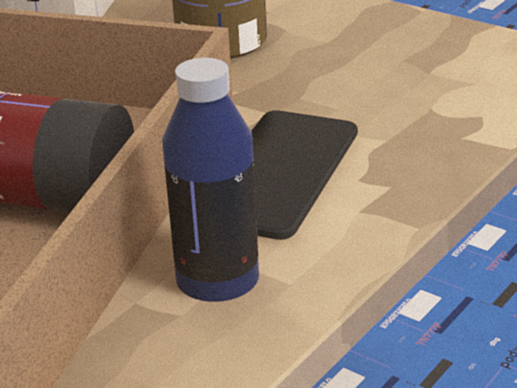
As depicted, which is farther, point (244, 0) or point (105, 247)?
point (244, 0)

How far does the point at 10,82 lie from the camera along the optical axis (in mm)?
934

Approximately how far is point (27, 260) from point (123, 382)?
139 millimetres

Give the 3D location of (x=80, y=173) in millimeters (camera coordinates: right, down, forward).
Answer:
(-115, -13, 731)

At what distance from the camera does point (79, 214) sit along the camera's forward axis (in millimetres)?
647

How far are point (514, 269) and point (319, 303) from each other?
3.631 feet

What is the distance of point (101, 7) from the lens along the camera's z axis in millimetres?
1068

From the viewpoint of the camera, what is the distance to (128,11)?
3.548ft

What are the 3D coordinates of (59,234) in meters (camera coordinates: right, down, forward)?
(-0.111, 0.022, 0.631)

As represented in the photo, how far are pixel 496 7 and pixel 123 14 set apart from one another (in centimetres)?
165.8

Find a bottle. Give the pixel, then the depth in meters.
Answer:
(210, 187), 0.651 meters

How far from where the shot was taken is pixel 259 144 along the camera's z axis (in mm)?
840

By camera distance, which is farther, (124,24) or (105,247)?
(124,24)

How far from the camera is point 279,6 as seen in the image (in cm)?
107.8

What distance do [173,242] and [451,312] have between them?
103.0 cm

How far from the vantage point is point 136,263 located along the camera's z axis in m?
0.733

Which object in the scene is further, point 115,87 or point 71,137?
point 115,87

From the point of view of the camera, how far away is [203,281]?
2.259ft
